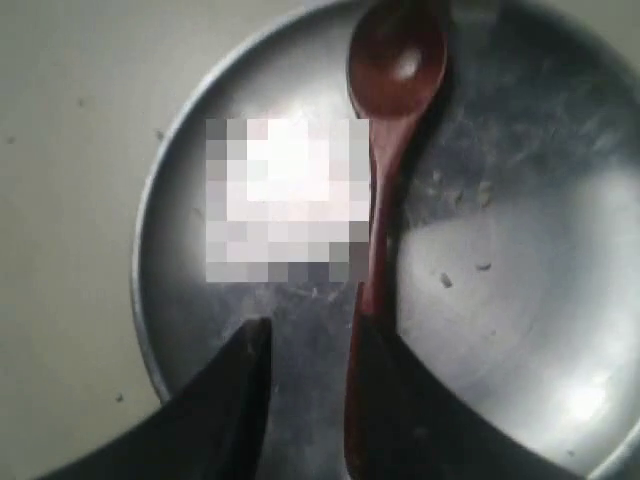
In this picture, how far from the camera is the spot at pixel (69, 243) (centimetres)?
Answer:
22.0 cm.
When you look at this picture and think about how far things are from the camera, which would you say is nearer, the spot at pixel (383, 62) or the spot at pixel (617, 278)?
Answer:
The spot at pixel (617, 278).
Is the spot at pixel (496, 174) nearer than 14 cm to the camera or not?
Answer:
Nope.
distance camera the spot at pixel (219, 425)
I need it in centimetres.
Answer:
7.2 cm.
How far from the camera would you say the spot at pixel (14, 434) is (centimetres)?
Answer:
20.2 cm.
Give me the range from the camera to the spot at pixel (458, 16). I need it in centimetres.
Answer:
19.1 cm.
